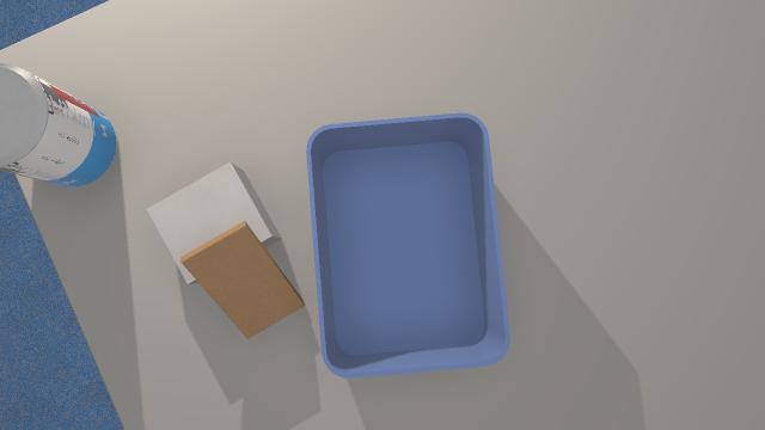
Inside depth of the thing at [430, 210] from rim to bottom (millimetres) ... 82
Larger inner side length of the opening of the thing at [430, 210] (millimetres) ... 177
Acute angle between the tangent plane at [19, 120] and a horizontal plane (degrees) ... 0
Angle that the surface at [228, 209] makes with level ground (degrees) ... 0
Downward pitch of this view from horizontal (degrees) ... 85
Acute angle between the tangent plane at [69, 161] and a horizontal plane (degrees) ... 90
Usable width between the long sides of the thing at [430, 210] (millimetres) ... 128
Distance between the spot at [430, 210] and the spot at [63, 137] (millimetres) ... 292
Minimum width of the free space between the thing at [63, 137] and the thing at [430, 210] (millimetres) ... 179
